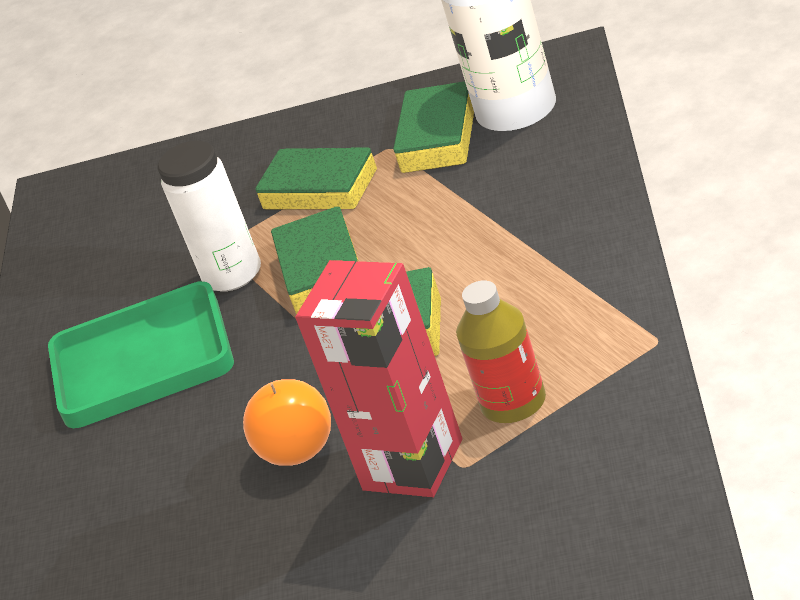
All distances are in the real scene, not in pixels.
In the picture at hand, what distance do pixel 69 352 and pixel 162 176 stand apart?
0.686 feet

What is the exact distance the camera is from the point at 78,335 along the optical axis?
2029 millimetres

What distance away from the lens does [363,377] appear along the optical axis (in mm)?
1653

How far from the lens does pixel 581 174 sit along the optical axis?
2.030m

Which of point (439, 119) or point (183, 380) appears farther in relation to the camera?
point (439, 119)

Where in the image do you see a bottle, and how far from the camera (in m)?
(499, 356), 1.725 m

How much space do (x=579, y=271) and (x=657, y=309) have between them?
0.340ft

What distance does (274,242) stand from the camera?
202.0cm

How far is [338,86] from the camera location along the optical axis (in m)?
3.483

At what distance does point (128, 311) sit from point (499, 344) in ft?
1.546

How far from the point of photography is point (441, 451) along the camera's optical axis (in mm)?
1734

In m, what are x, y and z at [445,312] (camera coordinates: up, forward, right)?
(-0.012, 1.917, 0.043)

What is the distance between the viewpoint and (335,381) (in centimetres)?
167.0

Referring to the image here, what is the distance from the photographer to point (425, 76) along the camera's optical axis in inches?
88.69

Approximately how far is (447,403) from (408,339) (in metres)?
0.098

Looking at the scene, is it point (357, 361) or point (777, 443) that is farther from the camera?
point (777, 443)

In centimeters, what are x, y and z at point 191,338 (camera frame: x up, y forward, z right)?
(-3.8, 198.7, -20.5)
